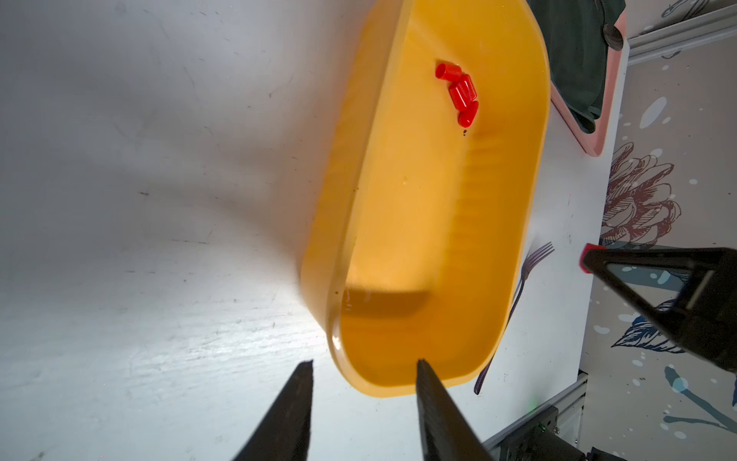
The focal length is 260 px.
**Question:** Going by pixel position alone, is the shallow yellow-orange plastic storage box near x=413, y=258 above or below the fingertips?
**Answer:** above

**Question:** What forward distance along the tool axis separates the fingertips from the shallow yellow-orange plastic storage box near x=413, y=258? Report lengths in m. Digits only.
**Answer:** 0.121

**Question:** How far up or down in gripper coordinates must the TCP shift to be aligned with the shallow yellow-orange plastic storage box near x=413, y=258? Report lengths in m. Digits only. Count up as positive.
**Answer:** -0.034

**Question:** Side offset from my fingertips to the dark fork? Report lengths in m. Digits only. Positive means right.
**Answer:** 0.255

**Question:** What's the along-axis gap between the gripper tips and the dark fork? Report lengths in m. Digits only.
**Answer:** 0.256

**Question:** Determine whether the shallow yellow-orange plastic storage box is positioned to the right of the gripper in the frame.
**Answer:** yes

